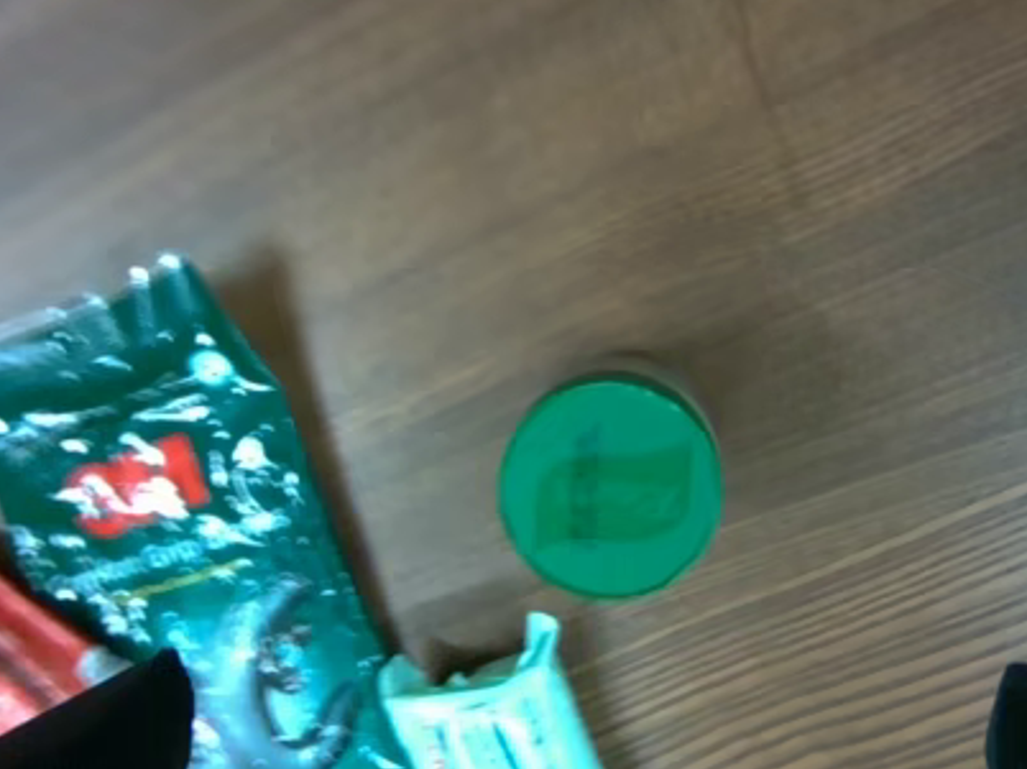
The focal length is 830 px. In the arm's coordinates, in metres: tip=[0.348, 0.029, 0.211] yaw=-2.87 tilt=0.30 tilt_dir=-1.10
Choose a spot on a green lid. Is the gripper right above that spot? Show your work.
Green lid: pixel (611, 473)
Spot straight below the gripper: (624, 453)
Error right in the image ~ -0.004 m
Error up in the image ~ -0.006 m
Image right, in the arm's axes = (cos(yaw), sin(yaw)) = (cos(-2.87), sin(-2.87)) = (-0.963, -0.268)
Image up, in the arm's axes = (-sin(yaw), cos(yaw)) = (0.268, -0.963)
Move = error right * image right + error up * image up = -0.004 * (-0.963, -0.268) + (-0.006) * (0.268, -0.963) = (0.002, 0.007) m
Goal = tip + move = (0.348, 0.029) + (0.002, 0.007) = (0.350, 0.036) m
Distance to move = sqrt(0.002**2 + 0.007**2) = 0.007 m
Lined up (within 0.02 m)? 0.007 < 0.02, so yes
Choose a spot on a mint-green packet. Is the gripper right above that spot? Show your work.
Mint-green packet: pixel (113, 399)
Spot straight below the gripper: (624, 453)
Error right in the image ~ -0.203 m
Error up in the image ~ 0.004 m
Image right, in the arm's axes = (cos(yaw), sin(yaw)) = (cos(-2.87), sin(-2.87)) = (-0.963, -0.268)
Image up, in the arm's axes = (-sin(yaw), cos(yaw)) = (0.268, -0.963)
Move = error right * image right + error up * image up = -0.203 * (-0.963, -0.268) + 0.004 * (0.268, -0.963) = (0.197, 0.051) m
Goal = tip + move = (0.348, 0.029) + (0.197, 0.051) = (0.545, 0.080) m
Distance to move = sqrt(0.197**2 + 0.051**2) = 0.203 m
Lined up (within 0.02 m)? 0.203 >= 0.02, so no
